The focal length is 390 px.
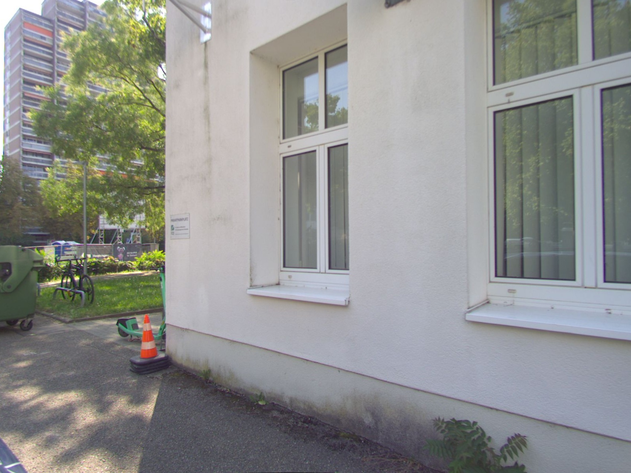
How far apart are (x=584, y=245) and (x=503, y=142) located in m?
0.82

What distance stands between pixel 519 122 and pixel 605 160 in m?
0.60

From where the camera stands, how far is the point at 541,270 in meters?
3.02

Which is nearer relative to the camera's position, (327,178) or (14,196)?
(327,178)

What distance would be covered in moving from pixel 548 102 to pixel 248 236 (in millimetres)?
2663

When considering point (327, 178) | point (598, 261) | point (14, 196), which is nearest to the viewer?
point (598, 261)

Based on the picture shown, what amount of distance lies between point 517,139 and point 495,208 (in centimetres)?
71

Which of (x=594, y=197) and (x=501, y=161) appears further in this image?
(x=501, y=161)

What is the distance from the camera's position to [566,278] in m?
2.52

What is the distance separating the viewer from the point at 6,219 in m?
44.3

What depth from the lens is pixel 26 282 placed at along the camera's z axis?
638 centimetres

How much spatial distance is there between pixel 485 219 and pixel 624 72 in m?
1.07

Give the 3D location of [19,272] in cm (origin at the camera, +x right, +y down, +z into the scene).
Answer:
(-491, 59, 625)

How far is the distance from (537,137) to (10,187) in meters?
56.3

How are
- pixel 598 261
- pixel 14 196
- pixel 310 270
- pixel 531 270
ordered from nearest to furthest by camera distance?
pixel 531 270, pixel 598 261, pixel 310 270, pixel 14 196

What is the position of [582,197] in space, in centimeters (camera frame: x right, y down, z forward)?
(159, -23, 244)

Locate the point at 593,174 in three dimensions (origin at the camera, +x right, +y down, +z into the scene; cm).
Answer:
(164, -36, 243)

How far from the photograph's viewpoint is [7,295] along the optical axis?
615cm

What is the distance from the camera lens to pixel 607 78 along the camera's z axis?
7.84ft

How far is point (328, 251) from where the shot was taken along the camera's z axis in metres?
3.65

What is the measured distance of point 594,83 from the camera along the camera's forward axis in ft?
8.04

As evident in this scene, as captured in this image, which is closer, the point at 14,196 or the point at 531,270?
the point at 531,270

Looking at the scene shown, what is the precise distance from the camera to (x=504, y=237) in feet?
8.79
